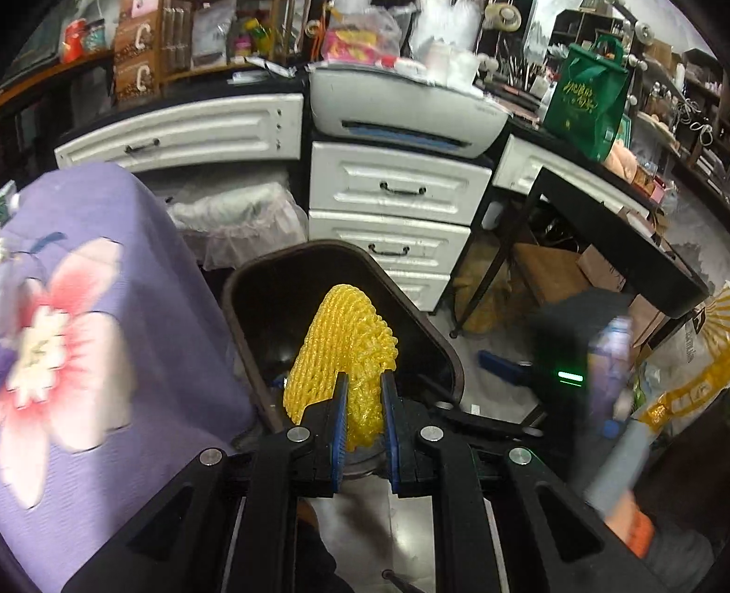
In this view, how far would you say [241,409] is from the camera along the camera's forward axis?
0.251 meters

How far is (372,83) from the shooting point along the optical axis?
417 mm

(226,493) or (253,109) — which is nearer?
(226,493)

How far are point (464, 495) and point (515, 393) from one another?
3.336 feet

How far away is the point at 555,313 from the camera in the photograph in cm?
9.7

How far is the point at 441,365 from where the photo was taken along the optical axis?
12.51 inches

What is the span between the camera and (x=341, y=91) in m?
0.432

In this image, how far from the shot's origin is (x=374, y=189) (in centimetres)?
63.6

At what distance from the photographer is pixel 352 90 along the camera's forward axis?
0.429 m

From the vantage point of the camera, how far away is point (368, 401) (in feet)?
0.379

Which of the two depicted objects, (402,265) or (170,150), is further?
(402,265)

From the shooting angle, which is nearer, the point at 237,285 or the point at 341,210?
the point at 237,285

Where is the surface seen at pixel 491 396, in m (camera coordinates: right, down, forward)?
(0.428, 0.335, 0.860)

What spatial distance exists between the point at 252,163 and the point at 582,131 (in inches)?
33.87

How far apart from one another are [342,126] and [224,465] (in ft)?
1.944

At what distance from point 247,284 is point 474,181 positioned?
56.3 centimetres

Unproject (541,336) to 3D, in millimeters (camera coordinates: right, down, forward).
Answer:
(75, 16, 104)
